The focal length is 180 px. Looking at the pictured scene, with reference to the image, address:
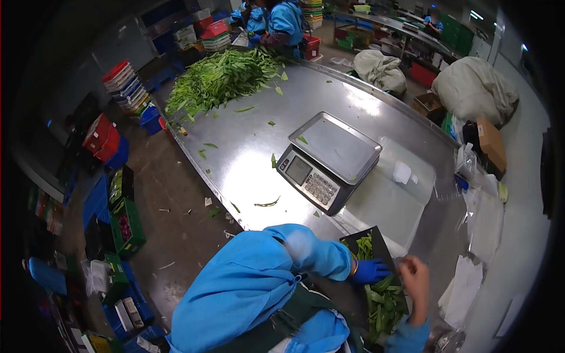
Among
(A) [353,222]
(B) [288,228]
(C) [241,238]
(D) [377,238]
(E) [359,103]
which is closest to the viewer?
(C) [241,238]

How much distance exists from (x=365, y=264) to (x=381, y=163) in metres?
0.453

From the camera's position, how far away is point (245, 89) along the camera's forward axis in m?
1.091

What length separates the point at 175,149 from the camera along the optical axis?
200.9 cm

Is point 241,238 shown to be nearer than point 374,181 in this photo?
Yes

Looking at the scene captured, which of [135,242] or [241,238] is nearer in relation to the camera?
[241,238]

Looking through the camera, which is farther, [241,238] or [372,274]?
[372,274]

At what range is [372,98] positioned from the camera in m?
0.927

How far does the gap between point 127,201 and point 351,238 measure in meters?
2.213

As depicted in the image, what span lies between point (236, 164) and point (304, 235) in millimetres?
559

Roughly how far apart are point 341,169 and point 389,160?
0.939ft

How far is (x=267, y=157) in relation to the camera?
0.827 m

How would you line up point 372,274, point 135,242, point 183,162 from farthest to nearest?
point 183,162
point 135,242
point 372,274

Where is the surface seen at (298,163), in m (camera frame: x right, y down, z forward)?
(0.071, -0.041, 0.712)

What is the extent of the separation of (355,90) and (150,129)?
268.2 centimetres

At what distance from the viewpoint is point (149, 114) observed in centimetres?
211.0

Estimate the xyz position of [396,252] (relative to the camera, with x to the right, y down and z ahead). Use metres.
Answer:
(0.425, 0.287, 0.511)

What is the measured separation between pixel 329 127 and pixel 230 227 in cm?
108.6

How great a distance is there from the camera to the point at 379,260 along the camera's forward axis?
445mm

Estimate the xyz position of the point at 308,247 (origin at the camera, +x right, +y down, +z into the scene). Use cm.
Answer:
(5.8, 15.1, 34.8)

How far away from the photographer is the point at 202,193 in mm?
1624

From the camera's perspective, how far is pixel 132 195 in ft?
5.562

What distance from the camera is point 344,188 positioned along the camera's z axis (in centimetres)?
62.3
